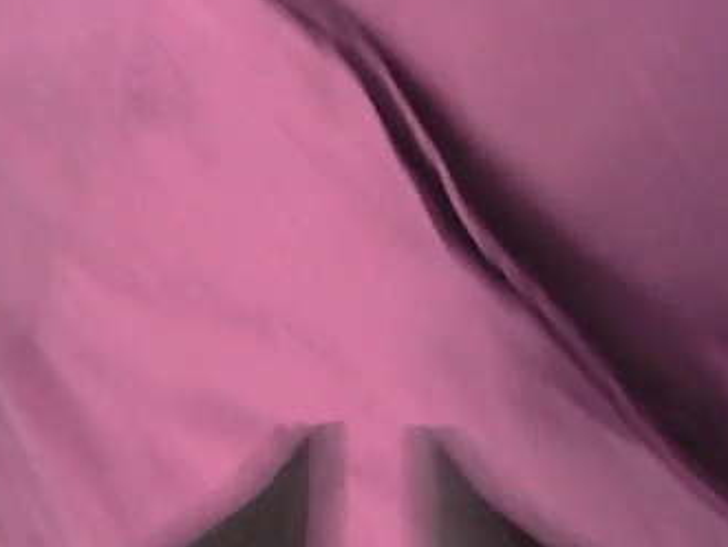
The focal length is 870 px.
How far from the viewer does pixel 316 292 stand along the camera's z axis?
0.677 ft

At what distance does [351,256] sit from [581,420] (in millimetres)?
60

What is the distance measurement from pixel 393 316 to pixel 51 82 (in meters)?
0.111

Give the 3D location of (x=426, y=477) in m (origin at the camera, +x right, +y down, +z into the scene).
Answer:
(0.016, 0.051, 0.212)

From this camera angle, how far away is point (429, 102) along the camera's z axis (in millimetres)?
160

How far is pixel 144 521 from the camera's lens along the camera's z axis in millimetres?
320

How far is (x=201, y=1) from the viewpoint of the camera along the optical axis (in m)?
0.181

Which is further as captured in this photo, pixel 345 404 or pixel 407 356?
pixel 345 404

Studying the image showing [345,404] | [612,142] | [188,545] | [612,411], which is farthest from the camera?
[345,404]

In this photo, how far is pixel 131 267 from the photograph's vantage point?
0.250 metres

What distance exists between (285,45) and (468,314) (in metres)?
0.065

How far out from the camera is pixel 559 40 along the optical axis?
0.456 ft

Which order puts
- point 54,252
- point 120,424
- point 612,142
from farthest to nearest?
point 120,424 → point 54,252 → point 612,142

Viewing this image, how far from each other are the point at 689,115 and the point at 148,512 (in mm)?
251

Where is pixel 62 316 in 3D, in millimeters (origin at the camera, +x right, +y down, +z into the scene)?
(-101, 15, 293)

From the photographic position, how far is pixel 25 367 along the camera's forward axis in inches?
13.11

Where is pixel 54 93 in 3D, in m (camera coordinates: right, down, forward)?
(-0.081, -0.047, 0.230)

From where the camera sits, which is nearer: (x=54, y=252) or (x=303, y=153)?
(x=303, y=153)

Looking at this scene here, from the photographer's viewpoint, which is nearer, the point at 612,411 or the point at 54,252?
the point at 612,411

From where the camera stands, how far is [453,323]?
0.183 m

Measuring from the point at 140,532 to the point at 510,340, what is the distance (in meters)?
0.205

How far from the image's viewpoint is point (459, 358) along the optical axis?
18.7 centimetres

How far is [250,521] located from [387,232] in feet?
0.312
